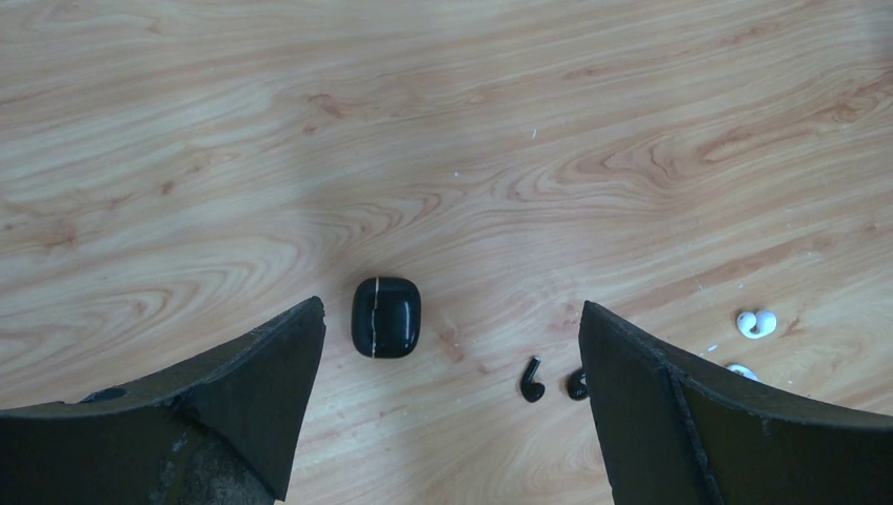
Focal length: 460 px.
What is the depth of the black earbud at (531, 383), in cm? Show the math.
Physical size ~ 2.6 cm
Edge pixels: (528, 365), (535, 401)
Size in pixels = sqrt((535 - 528)**2 + (401 - 365)**2) = 37 px
Depth = focal length * physical size / size in pixels = 460 * 2.6 / 37 = 32.3 cm
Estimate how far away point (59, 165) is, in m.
0.277
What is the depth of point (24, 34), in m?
0.272
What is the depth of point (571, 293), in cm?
33.6
